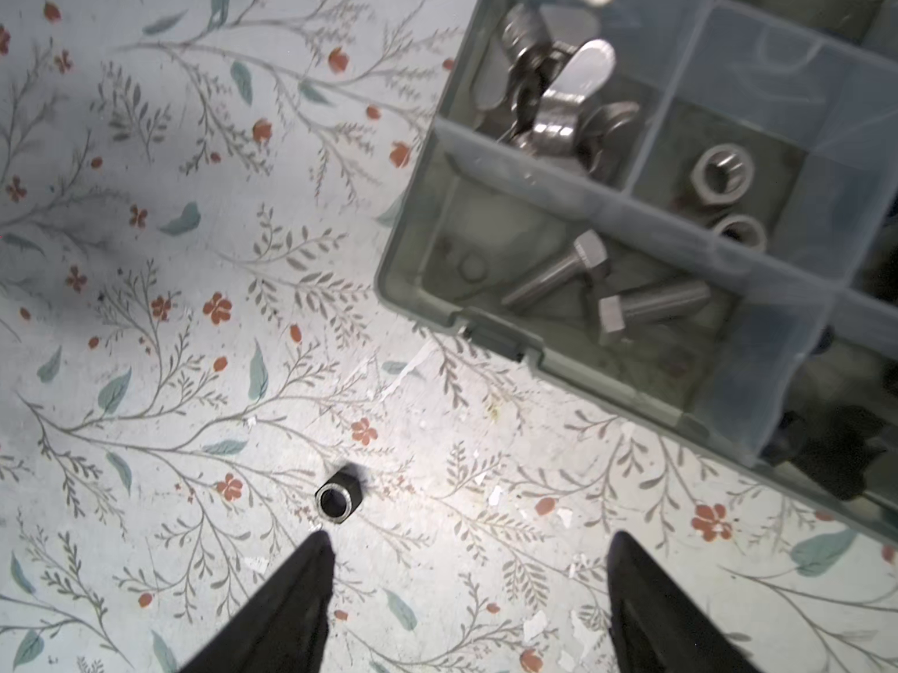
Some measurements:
Prompt: Would pulling the silver nut located at (721,175) to the right bring it closer to the centre of the photo?
Response: no

Prompt: When listing objects in order starting from the image's right edge, does the silver nut located at (721,175) come after or before the gripper?
Response: before

